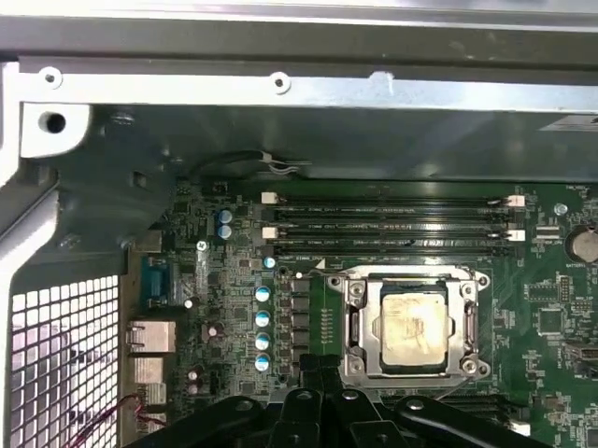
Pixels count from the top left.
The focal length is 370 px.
- point-to-point distance the spot at pixel (522, 102)–the spot at pixel (188, 81) (centimeters): 8
- closer: the spot at pixel (205, 36) or the spot at pixel (143, 255): spot at pixel (205, 36)
- true distance the spot at pixel (268, 64) to the spot at pixel (105, 306) (centimeters): 15
- the spot at pixel (197, 165) → the spot at pixel (205, 36) length (centimeters): 11
